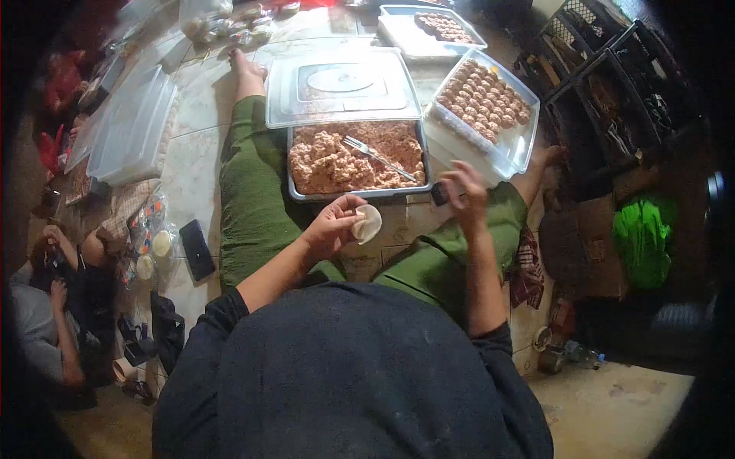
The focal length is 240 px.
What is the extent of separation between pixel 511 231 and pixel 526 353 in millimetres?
508

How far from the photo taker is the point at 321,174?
0.442 metres

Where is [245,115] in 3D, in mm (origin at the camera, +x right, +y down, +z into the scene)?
(-297, -293, 489)

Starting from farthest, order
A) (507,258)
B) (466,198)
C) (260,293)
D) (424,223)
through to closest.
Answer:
(424,223) > (507,258) > (466,198) > (260,293)

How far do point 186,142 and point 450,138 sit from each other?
77.5cm

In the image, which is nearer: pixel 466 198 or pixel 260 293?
pixel 260 293

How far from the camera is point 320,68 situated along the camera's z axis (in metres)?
0.484

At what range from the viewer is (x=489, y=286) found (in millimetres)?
359

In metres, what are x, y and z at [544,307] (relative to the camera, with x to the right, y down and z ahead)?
(0.618, 0.261, 0.595)

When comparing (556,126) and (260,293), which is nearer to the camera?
(260,293)

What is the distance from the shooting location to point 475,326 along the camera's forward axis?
0.349 meters

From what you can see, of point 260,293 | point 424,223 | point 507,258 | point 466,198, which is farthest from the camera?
point 424,223

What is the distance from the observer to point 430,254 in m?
0.489

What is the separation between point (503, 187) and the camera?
1.889 feet

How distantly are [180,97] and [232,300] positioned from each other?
0.788 meters

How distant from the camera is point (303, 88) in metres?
0.467

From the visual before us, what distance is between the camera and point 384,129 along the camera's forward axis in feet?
1.702

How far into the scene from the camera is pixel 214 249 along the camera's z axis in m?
0.521

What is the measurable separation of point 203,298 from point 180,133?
0.527 metres

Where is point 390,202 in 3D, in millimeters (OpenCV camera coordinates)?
(69, -75, 596)

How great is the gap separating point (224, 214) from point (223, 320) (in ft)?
0.771

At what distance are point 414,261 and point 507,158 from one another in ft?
1.147
